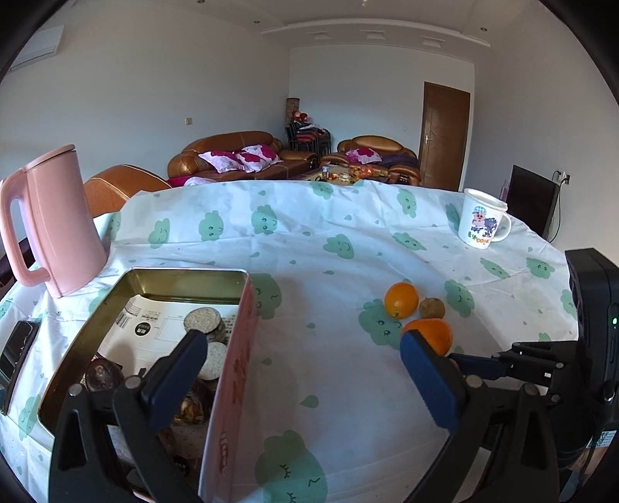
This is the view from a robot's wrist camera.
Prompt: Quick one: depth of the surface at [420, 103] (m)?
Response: 3.117 m.

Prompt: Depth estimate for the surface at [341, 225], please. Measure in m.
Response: 0.405 m.

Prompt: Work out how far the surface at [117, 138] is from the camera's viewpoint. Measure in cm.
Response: 152.8 cm.

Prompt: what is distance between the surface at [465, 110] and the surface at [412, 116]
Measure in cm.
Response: 109.5 cm.

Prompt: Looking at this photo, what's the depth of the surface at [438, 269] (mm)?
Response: 301 mm.

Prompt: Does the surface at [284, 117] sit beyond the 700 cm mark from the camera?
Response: Nope.

